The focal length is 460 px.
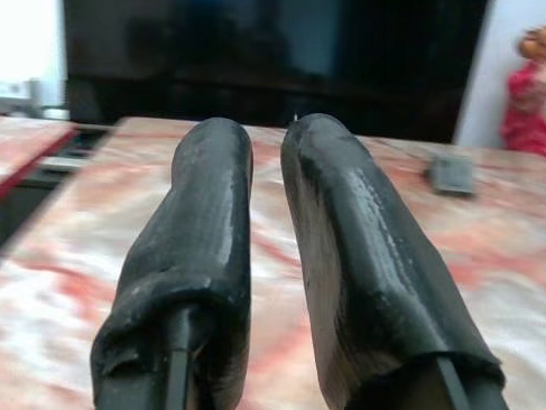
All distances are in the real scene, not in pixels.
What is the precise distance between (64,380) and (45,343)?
3.8 cm

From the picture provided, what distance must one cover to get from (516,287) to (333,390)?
0.434 meters

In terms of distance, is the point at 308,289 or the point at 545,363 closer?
the point at 308,289

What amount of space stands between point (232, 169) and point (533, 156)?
1.069 meters

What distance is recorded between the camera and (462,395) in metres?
0.063

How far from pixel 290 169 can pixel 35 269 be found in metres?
0.347

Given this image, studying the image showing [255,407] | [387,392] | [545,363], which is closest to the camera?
[387,392]

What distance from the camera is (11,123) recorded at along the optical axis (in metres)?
0.823

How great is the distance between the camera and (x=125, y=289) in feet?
0.237

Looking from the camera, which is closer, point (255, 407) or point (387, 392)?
point (387, 392)

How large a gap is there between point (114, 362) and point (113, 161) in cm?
60.8

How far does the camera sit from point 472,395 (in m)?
0.066

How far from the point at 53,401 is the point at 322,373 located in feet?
0.771

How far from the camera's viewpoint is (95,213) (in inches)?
18.68

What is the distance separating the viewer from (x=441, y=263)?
7.4cm

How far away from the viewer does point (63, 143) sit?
0.801 meters

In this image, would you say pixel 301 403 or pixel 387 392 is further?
pixel 301 403

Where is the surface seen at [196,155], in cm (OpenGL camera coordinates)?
(-1.3, 0.8, -7.7)

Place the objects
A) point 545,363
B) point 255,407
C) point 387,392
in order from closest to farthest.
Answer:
1. point 387,392
2. point 255,407
3. point 545,363

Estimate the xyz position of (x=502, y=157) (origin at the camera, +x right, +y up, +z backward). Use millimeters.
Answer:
(475, 99, -945)

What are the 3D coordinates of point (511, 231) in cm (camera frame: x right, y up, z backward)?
(30.0, -3.3, -57.6)

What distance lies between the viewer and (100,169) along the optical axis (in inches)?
23.44

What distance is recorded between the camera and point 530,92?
1.161m
